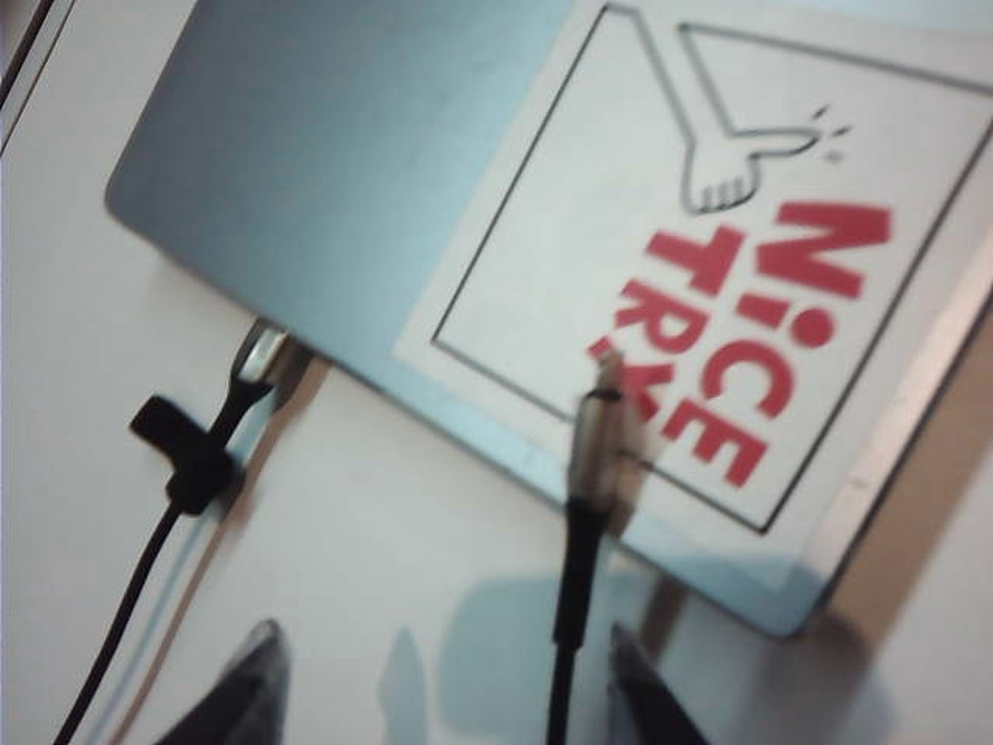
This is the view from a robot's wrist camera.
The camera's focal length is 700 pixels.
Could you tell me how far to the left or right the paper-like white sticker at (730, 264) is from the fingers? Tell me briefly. About 4.7 cm right, I think.
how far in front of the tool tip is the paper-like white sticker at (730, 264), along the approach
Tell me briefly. About 5.2 cm along the axis.
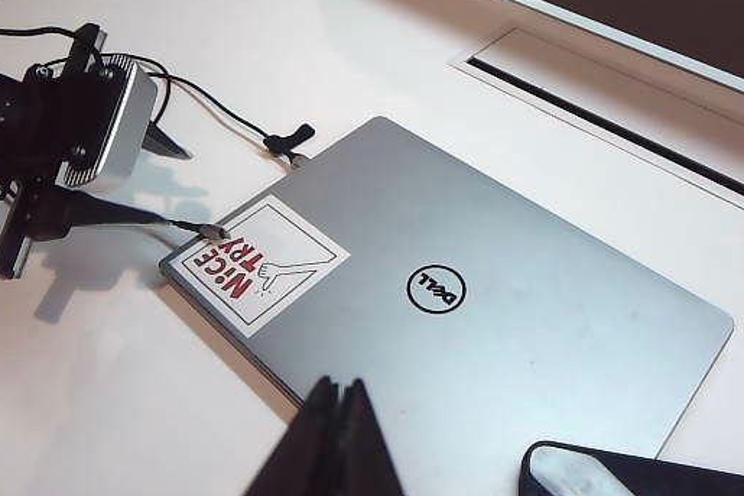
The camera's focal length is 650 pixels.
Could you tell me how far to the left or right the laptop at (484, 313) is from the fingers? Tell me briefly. About 5.6 cm right, I think.
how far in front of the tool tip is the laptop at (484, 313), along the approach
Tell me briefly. About 25.3 cm along the axis.
